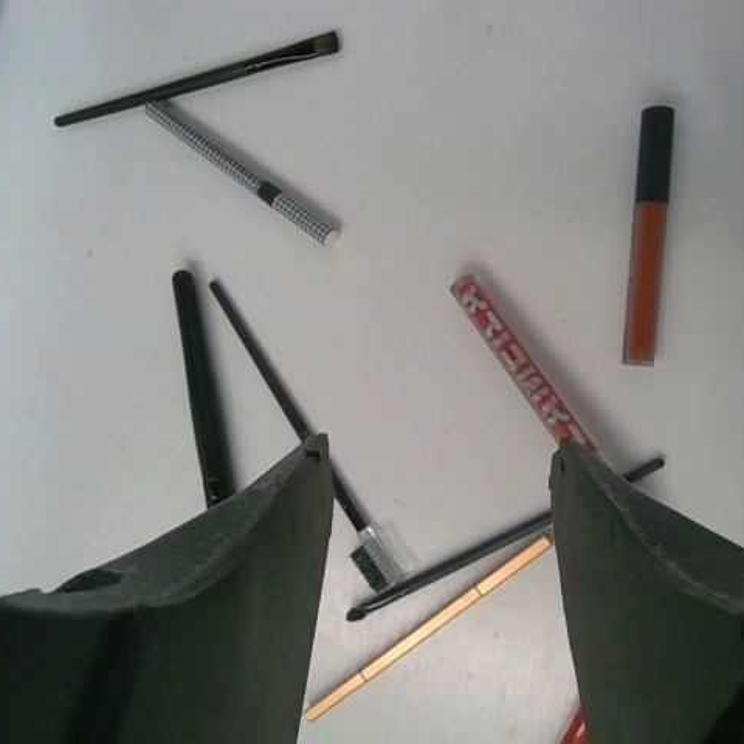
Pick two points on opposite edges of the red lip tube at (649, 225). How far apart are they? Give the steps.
True size ≈ 10.2 cm
Edges: (638, 364), (659, 106)
Size in pixels = √((659 - 638)² + (364 - 106)²) = 259 px
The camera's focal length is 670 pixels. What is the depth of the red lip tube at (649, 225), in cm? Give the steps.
Distance = focal length × true size / size in pixels = 670 × 10.2 / 259 = 26.4 cm
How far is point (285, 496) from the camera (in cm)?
10.6
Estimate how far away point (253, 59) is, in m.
0.327
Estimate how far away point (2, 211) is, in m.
0.383
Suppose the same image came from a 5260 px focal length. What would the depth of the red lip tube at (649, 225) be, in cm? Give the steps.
Distance = focal length × true size / size in pixels = 5260 × 10.2 / 259 = 207.2 cm
